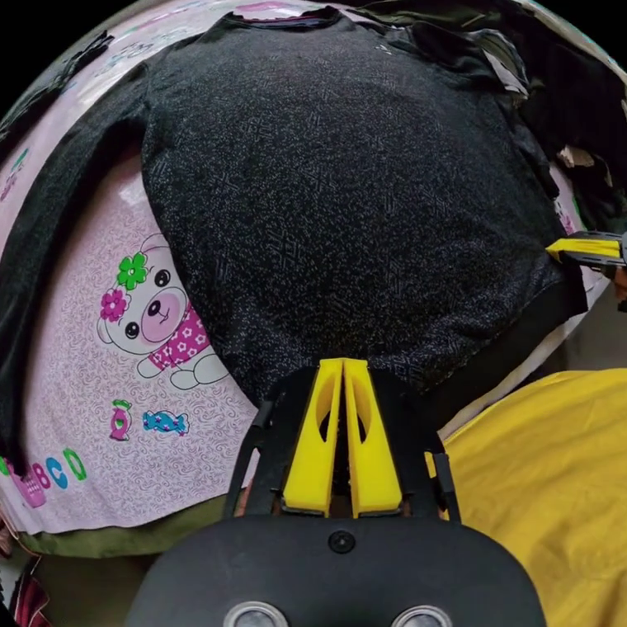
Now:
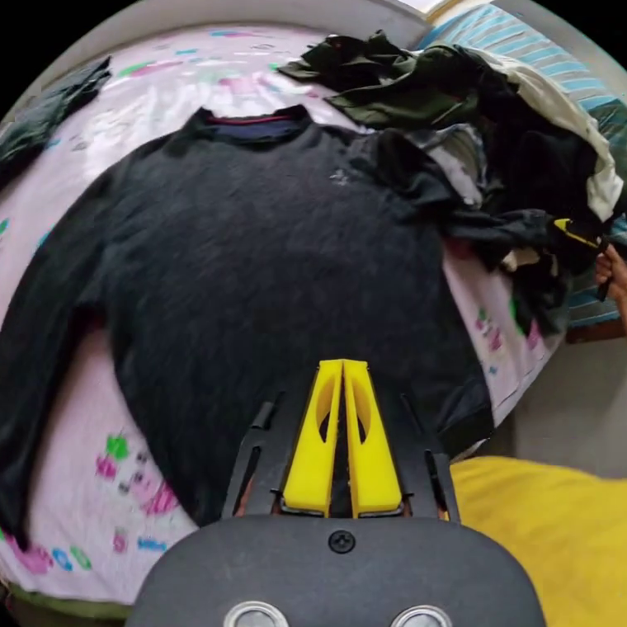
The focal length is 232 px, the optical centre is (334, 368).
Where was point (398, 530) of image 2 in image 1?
on the gripper
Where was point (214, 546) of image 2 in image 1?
on the gripper
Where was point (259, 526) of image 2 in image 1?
on the gripper
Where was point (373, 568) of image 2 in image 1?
on the gripper
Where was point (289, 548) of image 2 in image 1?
on the gripper
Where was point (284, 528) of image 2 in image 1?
on the gripper
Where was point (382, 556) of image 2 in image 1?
on the gripper
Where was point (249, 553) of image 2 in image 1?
on the gripper
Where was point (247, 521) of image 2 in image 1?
on the gripper
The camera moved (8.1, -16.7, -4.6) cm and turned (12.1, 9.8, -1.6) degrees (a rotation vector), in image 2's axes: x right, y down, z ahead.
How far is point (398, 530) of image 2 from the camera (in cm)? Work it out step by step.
In image 1: it moves with the camera, so can't triangulate
Estimated depth ≈ 4.8 cm
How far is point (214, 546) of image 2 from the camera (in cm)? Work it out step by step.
In image 1: it moves with the camera, so can't triangulate
Estimated depth ≈ 4.3 cm
